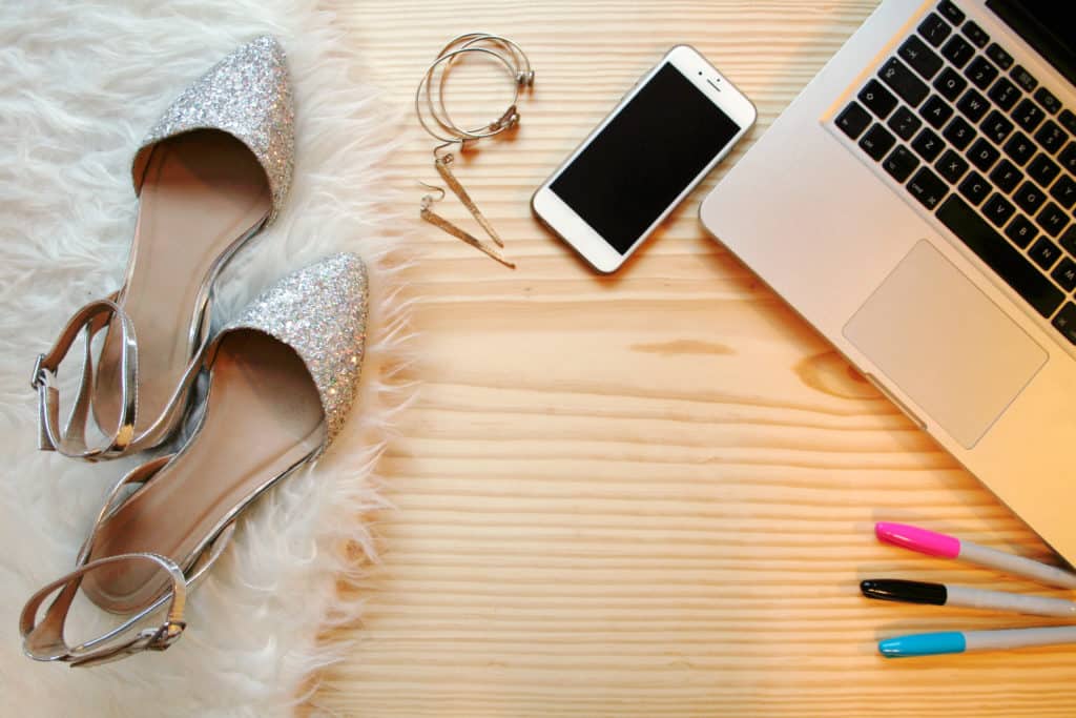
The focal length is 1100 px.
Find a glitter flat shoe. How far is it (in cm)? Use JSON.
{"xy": [176, 253], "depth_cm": 68.3}
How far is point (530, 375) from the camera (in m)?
0.658
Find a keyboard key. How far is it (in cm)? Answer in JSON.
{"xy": [999, 255], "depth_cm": 62.8}
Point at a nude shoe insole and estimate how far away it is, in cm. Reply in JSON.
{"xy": [177, 260], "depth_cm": 68.2}
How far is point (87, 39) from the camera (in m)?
0.693
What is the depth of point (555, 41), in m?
0.680
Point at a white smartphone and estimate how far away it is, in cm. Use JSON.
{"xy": [642, 158], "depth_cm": 66.6}
